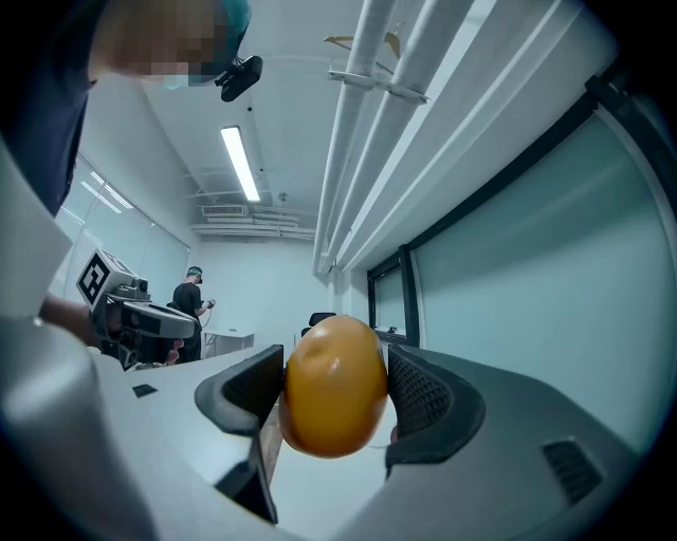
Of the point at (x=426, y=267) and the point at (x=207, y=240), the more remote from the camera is the point at (x=207, y=240).
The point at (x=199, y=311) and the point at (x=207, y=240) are 8.5 feet apart.
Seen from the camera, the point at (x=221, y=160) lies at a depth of 6.5 feet.
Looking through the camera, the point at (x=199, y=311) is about 4.6 feet away.
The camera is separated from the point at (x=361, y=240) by 6.2 feet.
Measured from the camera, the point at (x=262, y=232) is 10.2 feet away.
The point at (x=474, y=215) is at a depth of 2.6 feet.
